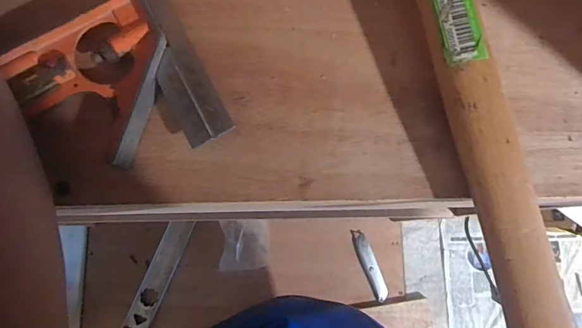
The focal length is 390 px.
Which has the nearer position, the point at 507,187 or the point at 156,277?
the point at 507,187

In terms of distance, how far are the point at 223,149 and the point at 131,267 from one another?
79.3cm

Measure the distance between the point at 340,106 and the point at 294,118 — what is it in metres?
0.03

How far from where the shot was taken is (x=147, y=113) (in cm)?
20.4

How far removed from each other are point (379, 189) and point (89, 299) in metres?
0.89

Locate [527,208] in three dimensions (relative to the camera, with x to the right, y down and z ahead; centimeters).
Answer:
(10.5, 2.0, 17.3)

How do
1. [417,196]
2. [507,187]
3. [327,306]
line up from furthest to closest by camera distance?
[327,306], [417,196], [507,187]

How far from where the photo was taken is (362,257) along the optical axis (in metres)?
0.87

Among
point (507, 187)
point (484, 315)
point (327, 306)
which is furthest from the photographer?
point (484, 315)

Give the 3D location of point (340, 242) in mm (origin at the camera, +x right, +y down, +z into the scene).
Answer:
(110, 176, 867)

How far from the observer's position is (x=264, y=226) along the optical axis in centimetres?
87.8

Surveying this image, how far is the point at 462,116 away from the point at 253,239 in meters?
0.74

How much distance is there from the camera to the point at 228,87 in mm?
205

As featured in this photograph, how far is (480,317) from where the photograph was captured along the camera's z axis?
84.7 cm

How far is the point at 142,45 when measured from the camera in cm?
20.2

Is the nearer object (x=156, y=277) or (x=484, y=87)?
(x=484, y=87)

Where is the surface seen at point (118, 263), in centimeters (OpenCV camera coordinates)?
(-39.0, 22.4, 87.8)

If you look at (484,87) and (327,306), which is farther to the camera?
(327,306)

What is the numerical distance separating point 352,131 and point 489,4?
10.4cm

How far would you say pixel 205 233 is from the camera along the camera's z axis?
885 mm

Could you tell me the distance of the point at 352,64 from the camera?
0.21 m

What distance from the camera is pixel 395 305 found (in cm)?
84.5

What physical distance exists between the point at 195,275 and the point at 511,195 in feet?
2.62
